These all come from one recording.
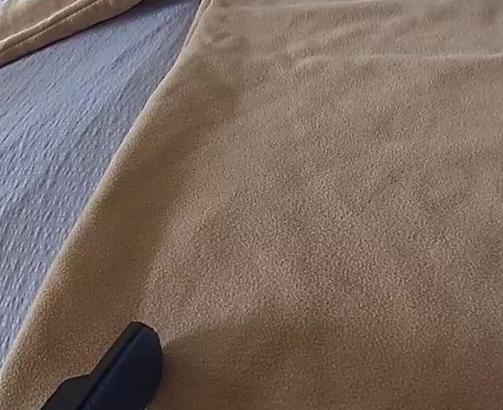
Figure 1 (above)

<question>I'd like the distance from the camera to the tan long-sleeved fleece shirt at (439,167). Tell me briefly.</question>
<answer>Depth: 0.143 m.</answer>
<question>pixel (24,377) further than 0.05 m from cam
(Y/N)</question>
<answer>Y</answer>
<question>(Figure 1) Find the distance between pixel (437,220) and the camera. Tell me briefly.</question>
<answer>It's about 0.130 m away.</answer>
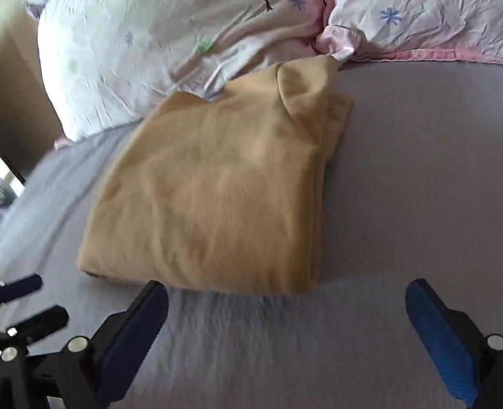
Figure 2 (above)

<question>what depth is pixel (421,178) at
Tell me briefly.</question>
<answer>Maybe 0.195 m.</answer>
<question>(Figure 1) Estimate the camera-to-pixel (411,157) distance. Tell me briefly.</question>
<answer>I'd say 0.148 m.</answer>
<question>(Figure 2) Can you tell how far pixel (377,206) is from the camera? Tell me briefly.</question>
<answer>Looks like 0.194 m.</answer>
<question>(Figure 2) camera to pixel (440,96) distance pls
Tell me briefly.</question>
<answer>About 0.242 m from the camera.</answer>
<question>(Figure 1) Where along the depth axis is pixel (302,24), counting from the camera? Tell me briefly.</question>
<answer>Its depth is about 0.213 m.</answer>
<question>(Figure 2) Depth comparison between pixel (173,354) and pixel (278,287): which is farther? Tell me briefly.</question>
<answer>It's pixel (173,354).</answer>
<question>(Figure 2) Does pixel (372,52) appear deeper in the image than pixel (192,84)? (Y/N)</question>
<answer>N</answer>
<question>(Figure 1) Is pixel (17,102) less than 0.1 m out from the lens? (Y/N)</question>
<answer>N</answer>
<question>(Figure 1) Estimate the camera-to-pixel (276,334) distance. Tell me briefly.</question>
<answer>Estimated at 0.117 m.</answer>
